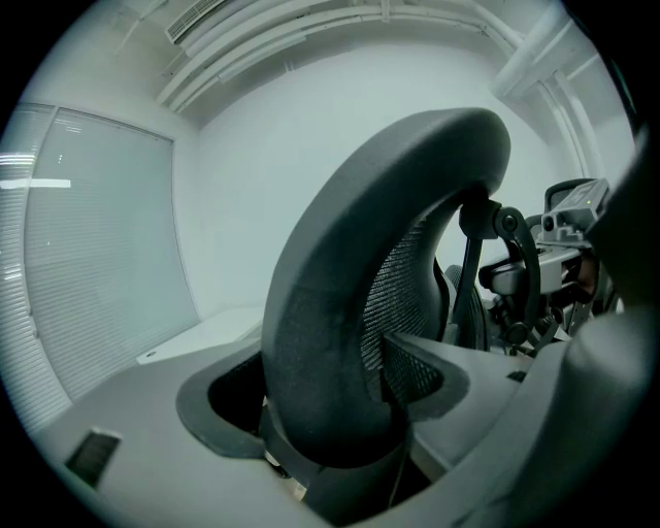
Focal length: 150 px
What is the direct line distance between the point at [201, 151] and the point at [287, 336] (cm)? ~185.5 centimeters
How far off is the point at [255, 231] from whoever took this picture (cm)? ~100.2 centimeters
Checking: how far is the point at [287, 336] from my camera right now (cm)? ~7.1 centimeters
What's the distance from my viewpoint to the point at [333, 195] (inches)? ~2.5 inches
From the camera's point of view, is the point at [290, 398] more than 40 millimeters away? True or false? True
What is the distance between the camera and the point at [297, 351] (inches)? ~2.8 inches
